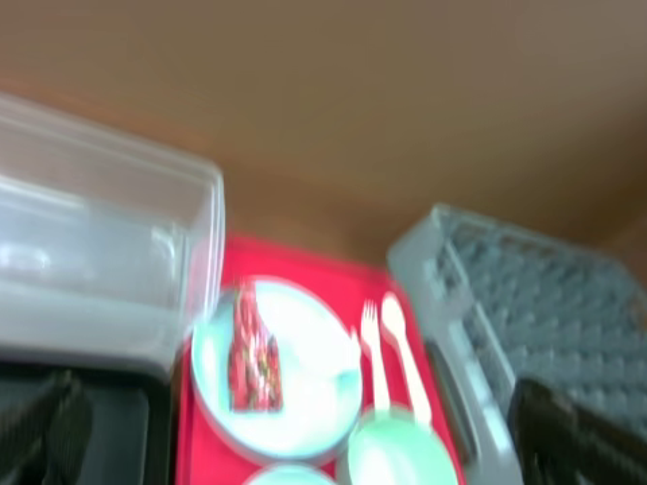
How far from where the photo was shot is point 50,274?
1.267 ft

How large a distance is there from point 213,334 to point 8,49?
426 millimetres

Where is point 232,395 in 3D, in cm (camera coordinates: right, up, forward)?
(-8.3, -14.0, 39.4)

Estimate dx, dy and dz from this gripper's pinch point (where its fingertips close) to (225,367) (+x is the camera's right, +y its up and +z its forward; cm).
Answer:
(-8.7, -8.5, 31.7)

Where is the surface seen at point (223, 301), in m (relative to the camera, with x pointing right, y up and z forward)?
(-0.103, -0.060, 0.442)

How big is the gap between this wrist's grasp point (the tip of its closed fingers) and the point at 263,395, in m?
0.337

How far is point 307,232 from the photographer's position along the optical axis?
612 mm

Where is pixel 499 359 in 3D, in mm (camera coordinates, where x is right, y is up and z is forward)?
(190, -126, 481)

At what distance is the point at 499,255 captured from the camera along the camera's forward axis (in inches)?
27.59

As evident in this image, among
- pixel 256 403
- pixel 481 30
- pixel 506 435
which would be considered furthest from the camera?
pixel 481 30

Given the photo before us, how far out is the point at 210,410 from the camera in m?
0.365

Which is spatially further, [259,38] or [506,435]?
[259,38]

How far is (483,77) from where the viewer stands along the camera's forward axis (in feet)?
2.069

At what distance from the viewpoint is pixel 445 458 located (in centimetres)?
42.2

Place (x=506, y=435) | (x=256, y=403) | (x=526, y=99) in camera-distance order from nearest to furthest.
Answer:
1. (x=256, y=403)
2. (x=506, y=435)
3. (x=526, y=99)

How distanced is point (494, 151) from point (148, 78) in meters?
0.548

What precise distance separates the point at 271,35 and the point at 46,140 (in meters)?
0.293

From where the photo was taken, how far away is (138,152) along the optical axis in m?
0.408

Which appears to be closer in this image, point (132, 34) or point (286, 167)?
point (132, 34)

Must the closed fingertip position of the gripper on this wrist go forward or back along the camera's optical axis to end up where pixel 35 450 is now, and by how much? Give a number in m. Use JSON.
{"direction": "back", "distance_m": 0.020}

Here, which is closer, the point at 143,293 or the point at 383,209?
the point at 143,293

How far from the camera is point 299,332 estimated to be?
0.485 metres

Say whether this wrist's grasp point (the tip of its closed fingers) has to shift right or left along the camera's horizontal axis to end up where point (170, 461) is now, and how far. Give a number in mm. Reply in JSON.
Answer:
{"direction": "left", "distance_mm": 112}

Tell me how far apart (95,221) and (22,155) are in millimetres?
90

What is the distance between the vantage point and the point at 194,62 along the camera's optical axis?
1.807 ft

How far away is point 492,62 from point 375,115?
173 mm

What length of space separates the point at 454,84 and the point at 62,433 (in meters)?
0.655
